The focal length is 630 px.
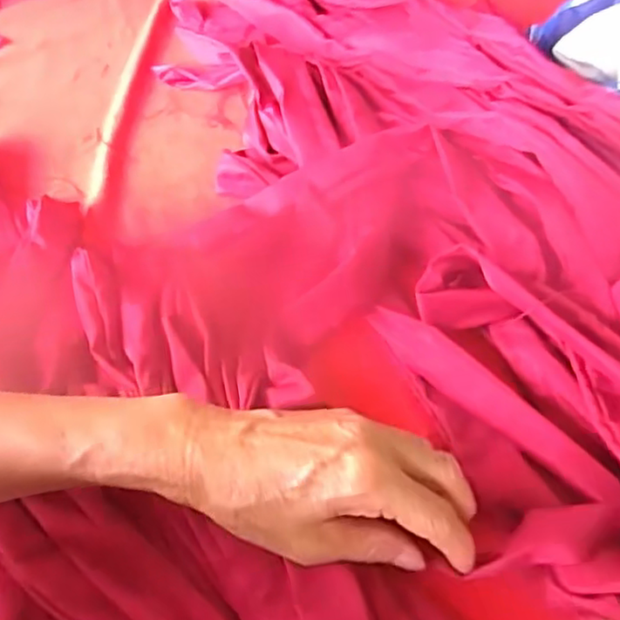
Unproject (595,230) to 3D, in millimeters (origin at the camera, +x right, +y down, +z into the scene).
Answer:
(174, -50, 393)

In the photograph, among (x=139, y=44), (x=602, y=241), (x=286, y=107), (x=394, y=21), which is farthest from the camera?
(x=139, y=44)

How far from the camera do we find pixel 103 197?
1.551 feet

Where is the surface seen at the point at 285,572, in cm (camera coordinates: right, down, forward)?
(-1.3, 13.0, 32.2)

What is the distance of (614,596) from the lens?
283 mm

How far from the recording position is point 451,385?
381mm

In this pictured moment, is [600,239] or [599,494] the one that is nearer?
[599,494]

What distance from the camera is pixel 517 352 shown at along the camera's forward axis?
1.267 feet

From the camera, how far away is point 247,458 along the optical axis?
0.289m

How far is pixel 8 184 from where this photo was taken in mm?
487

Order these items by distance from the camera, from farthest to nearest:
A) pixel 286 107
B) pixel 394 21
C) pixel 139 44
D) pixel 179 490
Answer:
pixel 139 44 → pixel 394 21 → pixel 286 107 → pixel 179 490

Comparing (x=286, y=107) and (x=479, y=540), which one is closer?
(x=479, y=540)

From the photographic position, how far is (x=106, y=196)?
475 millimetres

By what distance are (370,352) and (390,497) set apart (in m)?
0.124

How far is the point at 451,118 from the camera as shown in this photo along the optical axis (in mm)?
446

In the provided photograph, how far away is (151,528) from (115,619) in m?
0.045

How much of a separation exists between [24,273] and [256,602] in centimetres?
25.4

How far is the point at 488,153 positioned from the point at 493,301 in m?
0.132

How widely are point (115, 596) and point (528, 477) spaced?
0.223 meters

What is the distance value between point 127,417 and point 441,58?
345 mm

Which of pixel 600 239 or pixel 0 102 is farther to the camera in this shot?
pixel 0 102

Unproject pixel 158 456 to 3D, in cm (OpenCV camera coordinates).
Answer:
(-6.9, 6.6, 28.8)

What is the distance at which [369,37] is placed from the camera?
1.681 feet
